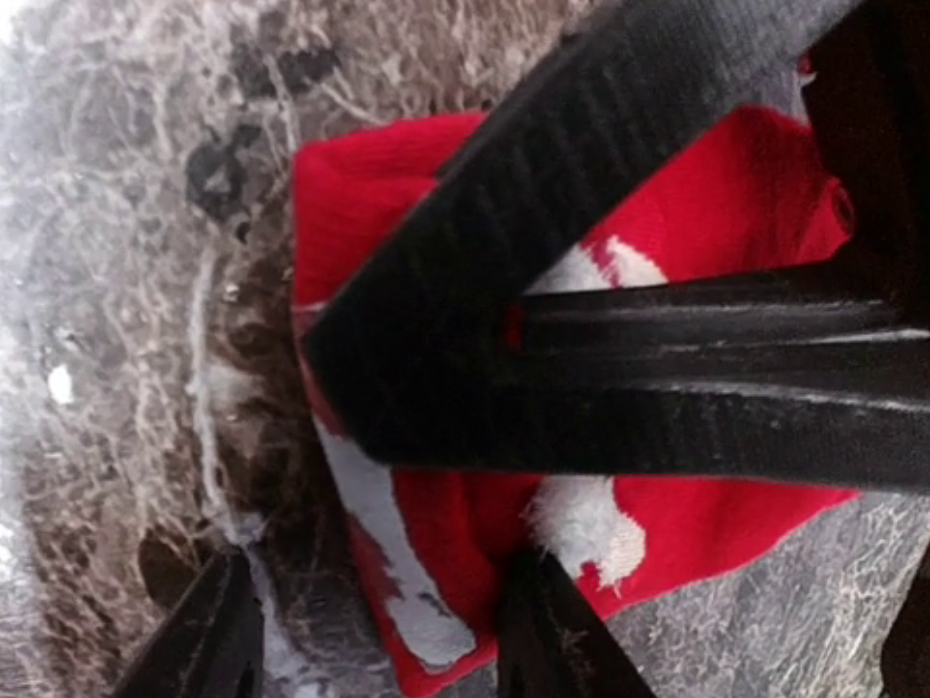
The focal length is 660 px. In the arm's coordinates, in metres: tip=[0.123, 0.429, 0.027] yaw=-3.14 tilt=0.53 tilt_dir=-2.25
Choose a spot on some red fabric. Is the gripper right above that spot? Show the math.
Red fabric: pixel (745, 203)
Where the gripper would land: (375, 576)
Gap right in the picture ~ 0.059 m
Gap up in the picture ~ 0.050 m
Picture right, in the arm's axes = (cos(yaw), sin(yaw)) = (cos(-3.14), sin(-3.14)) = (-1.000, -0.002)
Picture up, in the arm's axes = (-sin(yaw), cos(yaw)) = (0.002, -1.000)
Move = gap right * picture right + gap up * picture up = 0.059 * (-1.000, -0.002) + 0.050 * (0.002, -1.000) = (-0.059, -0.050) m
Target = tip + move = (0.123, 0.429) + (-0.059, -0.050) = (0.064, 0.379) m
Length of the move = sqrt((-0.059)**2 + (-0.050)**2) = 0.077 m
Lined up (within 0.02 m)? 0.077 >= 0.02, so no
